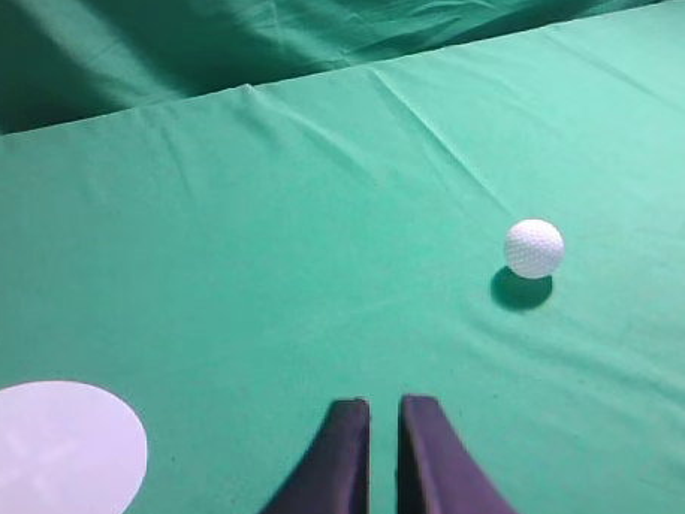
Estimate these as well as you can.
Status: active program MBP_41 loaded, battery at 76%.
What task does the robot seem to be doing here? It seems to be getting ready to pick up a small object, perhaps to move it to another spot.
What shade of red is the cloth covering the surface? It isn't red; the cloth is green.
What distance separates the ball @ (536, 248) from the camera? 18.6 inches
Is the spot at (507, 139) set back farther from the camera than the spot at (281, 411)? yes
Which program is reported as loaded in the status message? MBP_41
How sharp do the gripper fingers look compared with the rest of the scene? The gripper fingers look blurry, while the rest of the scene is somewhat clearer.
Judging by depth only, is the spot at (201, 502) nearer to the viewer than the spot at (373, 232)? yes
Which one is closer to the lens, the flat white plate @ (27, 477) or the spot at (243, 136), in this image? the flat white plate @ (27, 477)
